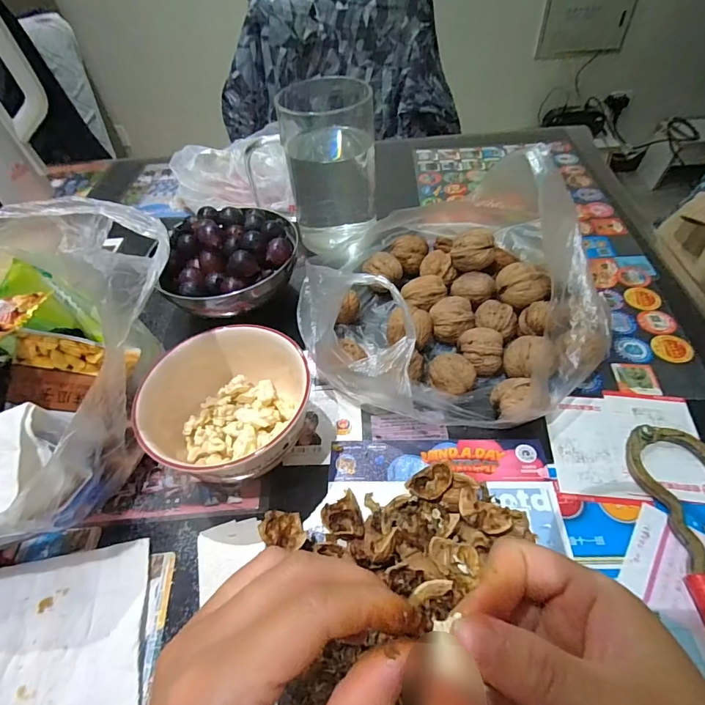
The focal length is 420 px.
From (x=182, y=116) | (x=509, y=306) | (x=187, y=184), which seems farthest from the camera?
(x=182, y=116)

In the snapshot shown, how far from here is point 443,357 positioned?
320mm

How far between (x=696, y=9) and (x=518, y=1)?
2.132 ft

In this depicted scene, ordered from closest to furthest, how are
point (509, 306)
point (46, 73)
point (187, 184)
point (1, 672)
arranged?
point (1, 672)
point (509, 306)
point (187, 184)
point (46, 73)

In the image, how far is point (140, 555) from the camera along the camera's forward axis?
270 mm

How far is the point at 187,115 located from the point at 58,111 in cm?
99.4

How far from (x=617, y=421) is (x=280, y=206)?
0.390 meters

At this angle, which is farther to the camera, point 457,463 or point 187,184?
point 187,184

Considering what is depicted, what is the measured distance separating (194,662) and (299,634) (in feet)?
0.093

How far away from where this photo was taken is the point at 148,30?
1.511 m

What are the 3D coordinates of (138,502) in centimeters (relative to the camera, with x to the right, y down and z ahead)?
(-15.2, 10.7, 29.8)

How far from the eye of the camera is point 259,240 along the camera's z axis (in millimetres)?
366

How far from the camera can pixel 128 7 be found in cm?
143.1

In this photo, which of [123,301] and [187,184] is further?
[187,184]

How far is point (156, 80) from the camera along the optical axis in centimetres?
159.9

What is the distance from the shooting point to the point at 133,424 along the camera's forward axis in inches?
10.46

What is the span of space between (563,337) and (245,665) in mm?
299

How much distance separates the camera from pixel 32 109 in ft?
1.748

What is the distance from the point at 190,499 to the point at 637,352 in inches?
14.84

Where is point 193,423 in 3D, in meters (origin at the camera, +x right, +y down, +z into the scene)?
(-0.117, 0.052, 0.308)

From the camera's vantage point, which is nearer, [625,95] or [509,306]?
[509,306]

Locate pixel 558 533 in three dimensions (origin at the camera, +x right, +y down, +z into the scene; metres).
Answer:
(0.130, 0.115, 0.265)

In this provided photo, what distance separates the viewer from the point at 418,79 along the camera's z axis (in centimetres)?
100.4
